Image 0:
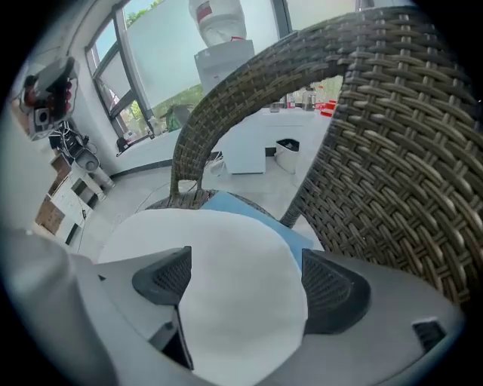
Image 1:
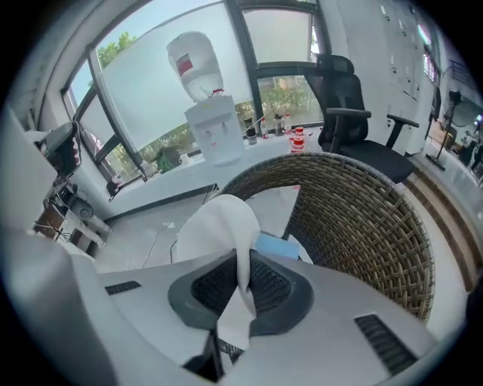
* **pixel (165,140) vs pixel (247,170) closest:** pixel (247,170)
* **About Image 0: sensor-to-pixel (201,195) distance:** 26 cm
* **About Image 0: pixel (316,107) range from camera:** 71 cm
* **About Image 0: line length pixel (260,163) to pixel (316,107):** 70 cm
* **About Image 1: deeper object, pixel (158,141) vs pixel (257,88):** pixel (158,141)
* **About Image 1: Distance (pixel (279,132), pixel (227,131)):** 69 cm
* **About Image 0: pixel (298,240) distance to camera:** 17 cm
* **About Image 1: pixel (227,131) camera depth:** 66 cm
